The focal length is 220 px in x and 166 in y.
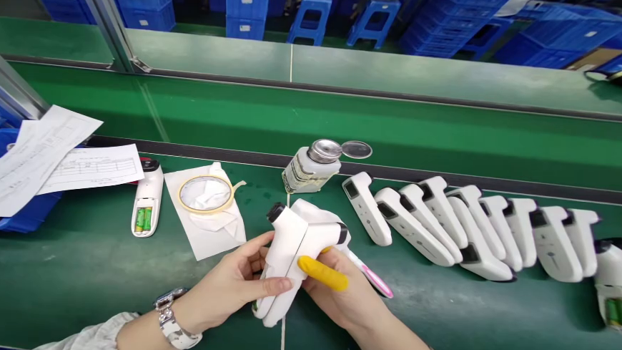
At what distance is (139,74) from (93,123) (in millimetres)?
373

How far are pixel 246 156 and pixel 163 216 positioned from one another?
0.192 meters

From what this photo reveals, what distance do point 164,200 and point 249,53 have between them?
0.701 m

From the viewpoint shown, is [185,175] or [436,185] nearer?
[185,175]

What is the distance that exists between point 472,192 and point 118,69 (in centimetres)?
84.1

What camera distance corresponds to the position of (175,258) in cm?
25.8

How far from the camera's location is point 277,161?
1.295ft

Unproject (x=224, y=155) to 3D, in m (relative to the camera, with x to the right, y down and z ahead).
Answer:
(-0.152, -0.047, 0.374)

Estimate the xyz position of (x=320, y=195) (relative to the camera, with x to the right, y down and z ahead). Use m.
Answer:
(0.011, 0.047, 0.401)

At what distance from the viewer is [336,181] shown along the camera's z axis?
0.425 metres

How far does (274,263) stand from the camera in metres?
0.226

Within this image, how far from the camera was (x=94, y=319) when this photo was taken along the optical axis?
0.616ft

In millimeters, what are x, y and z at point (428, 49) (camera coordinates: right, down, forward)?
(1097, -1669, 2752)

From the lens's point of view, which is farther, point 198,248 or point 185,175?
point 185,175

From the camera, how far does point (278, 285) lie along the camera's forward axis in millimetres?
208

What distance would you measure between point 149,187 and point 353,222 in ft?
1.064

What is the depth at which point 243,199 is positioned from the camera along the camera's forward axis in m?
0.352

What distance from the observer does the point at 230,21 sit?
2114 millimetres

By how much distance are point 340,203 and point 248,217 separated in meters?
0.156

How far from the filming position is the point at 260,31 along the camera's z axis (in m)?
2.279
